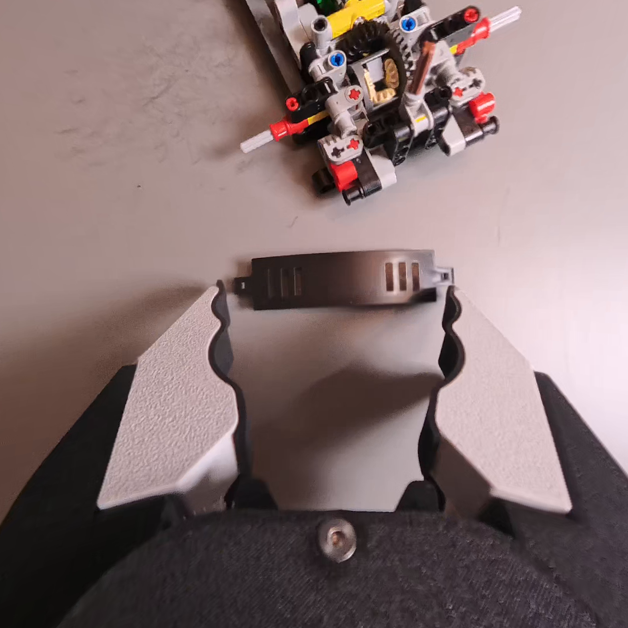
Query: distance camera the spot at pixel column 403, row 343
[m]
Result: 0.153 meters or so.
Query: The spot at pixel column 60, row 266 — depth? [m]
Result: 0.170 meters, roughly.
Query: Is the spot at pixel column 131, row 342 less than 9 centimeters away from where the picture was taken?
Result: No.
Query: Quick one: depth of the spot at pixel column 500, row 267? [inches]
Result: Close to 5.8 inches.
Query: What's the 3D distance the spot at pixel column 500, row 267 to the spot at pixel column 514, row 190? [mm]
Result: Roughly 38 millimeters.
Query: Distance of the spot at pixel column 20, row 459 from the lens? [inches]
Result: The depth is 6.7 inches.
